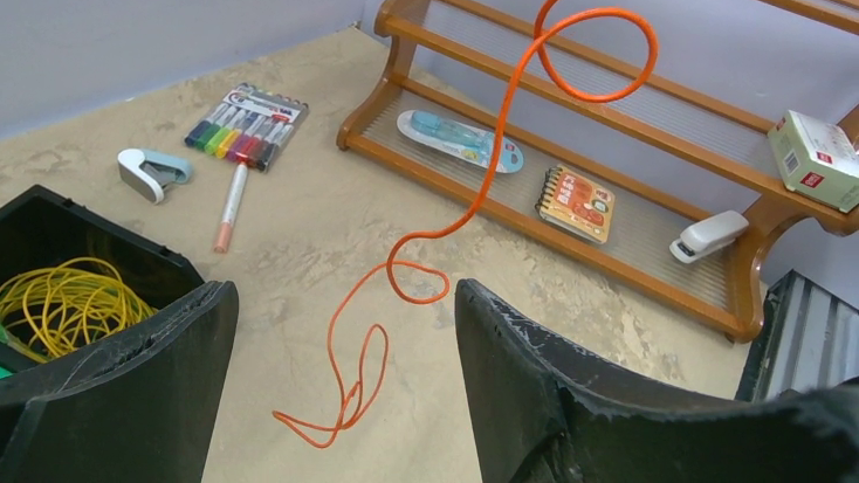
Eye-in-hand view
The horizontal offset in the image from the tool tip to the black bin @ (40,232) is 25.7 cm to the left.
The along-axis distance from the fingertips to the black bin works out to 17.4 cm.
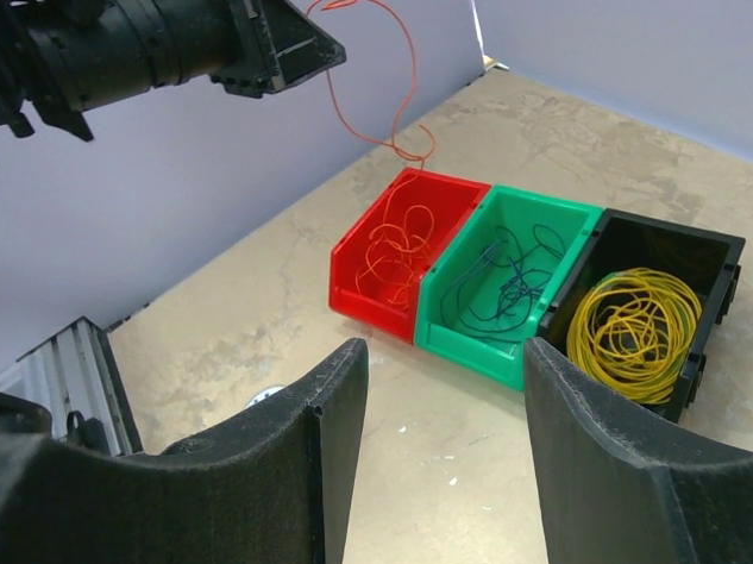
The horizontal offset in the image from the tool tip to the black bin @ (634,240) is 17.1 cm to the right.
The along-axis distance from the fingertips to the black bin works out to 25.3 cm.
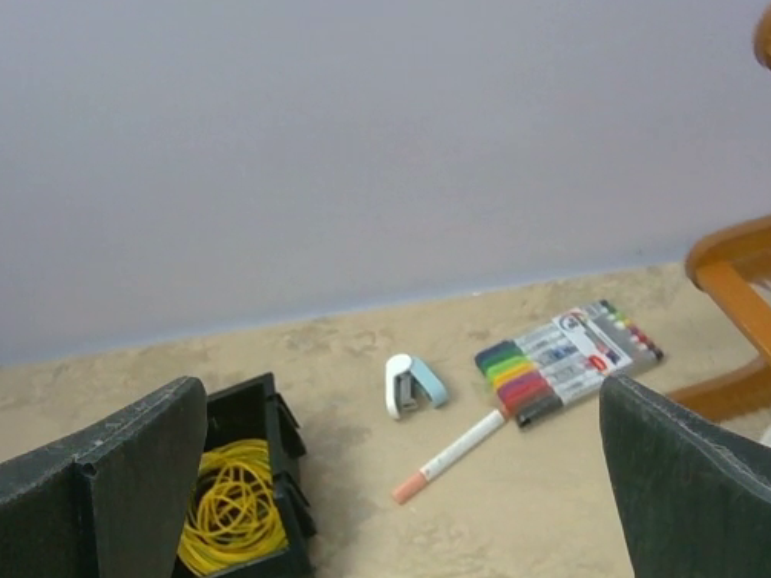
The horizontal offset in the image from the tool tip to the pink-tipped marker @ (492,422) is 7.5 cm to the right.
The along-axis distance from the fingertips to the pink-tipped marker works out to 20.9 cm.
